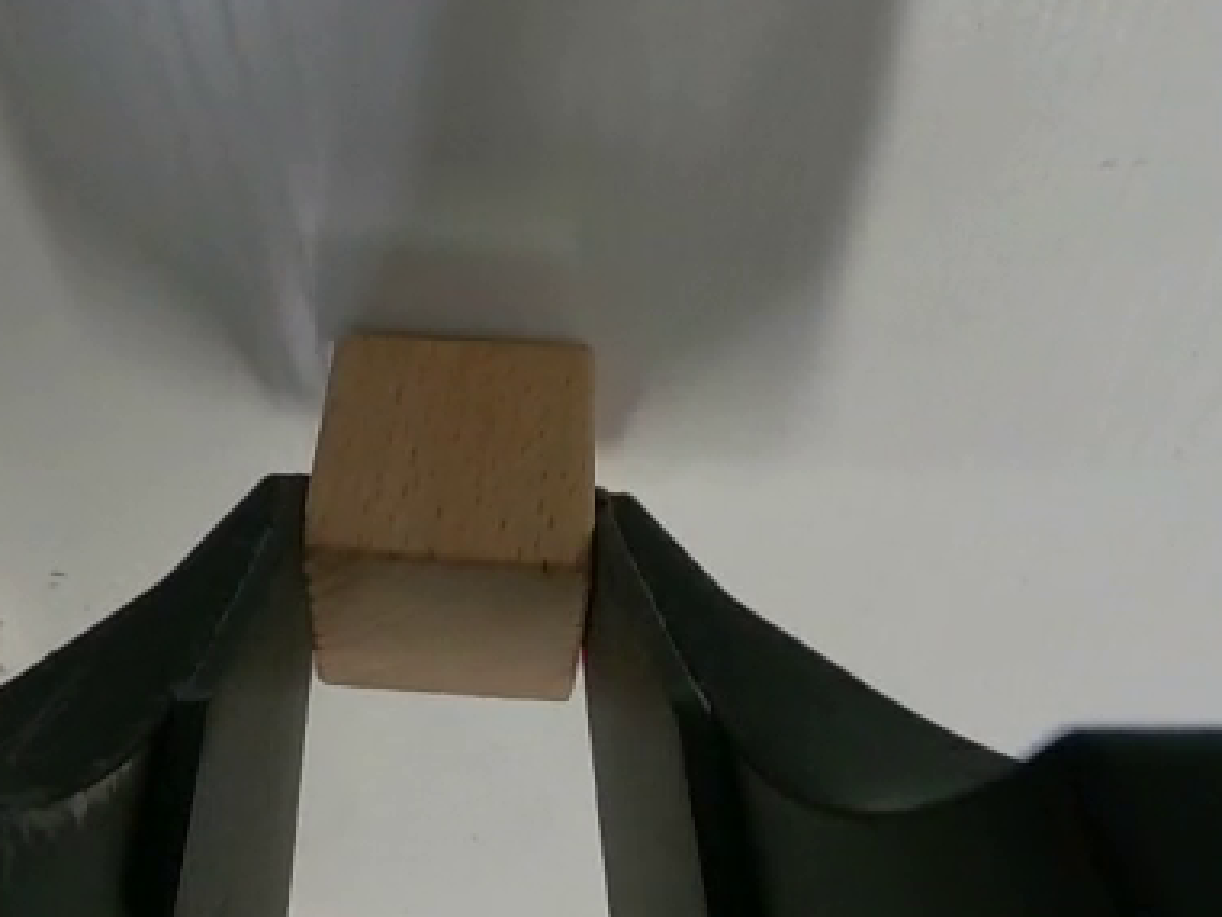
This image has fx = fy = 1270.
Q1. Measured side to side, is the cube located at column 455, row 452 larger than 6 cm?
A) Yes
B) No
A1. B

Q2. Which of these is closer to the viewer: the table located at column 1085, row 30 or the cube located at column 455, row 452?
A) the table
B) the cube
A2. A

